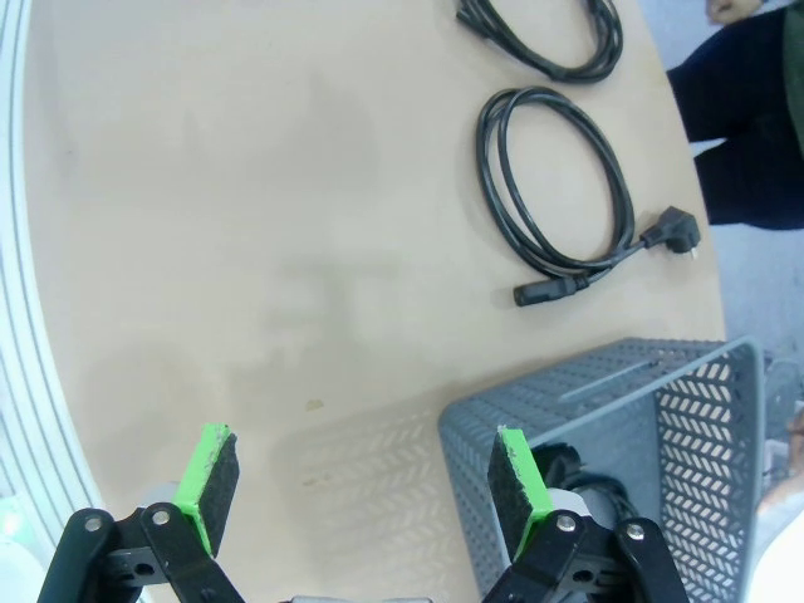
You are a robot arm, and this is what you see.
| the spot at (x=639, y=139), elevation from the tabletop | 0.00 m |
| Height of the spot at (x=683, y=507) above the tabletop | 0.04 m |
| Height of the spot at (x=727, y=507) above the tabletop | 0.09 m |
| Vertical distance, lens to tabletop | 0.32 m |
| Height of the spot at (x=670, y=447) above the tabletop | 0.02 m |
